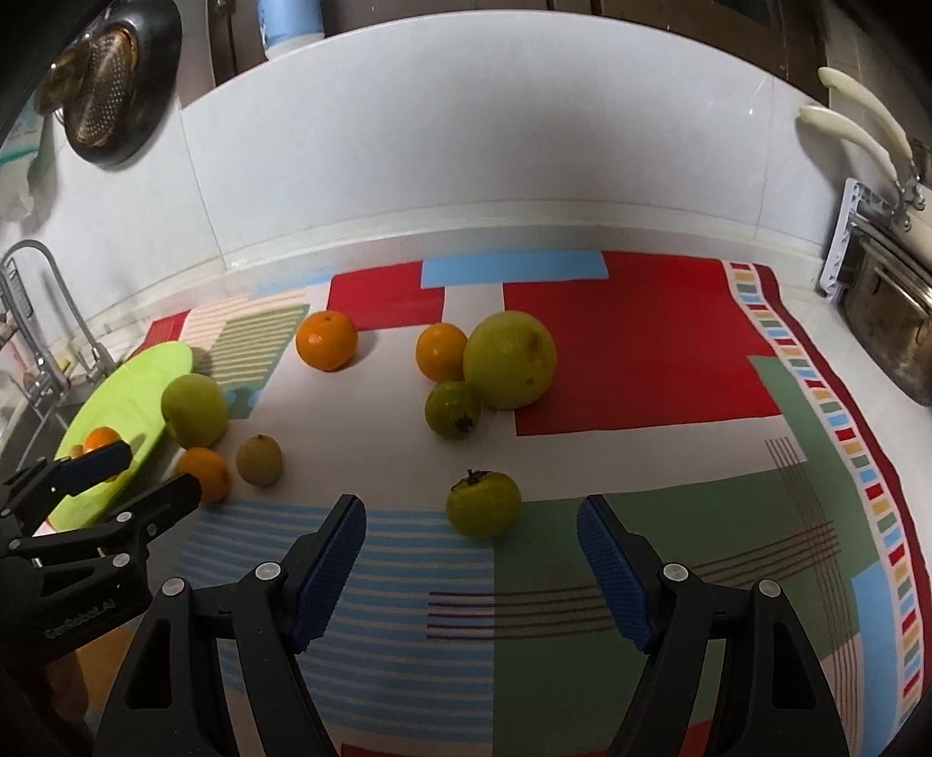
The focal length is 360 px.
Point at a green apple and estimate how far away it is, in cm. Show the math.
Position in the image: (509, 358)
Edge pixels: (479, 324), (542, 394)
Span in the image = sqrt((542 - 479)^2 + (394 - 324)^2) = 94 px
True span ≈ 4.6 cm
Distance from the camera = focal length * true span / span in the image = 360 * 4.6 / 94 = 17.6 cm
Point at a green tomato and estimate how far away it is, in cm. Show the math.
Position in the image: (483, 505)
Edge pixels: (447, 500), (519, 509)
Span in the image = sqrt((519 - 447)^2 + (509 - 500)^2) = 73 px
True span ≈ 2.8 cm
Distance from the camera = focal length * true span / span in the image = 360 * 2.8 / 73 = 13.8 cm
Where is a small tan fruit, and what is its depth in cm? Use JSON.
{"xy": [260, 453], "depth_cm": 15.8}
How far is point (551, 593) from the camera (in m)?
0.12
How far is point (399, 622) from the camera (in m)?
0.12
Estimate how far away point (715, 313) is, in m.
0.24
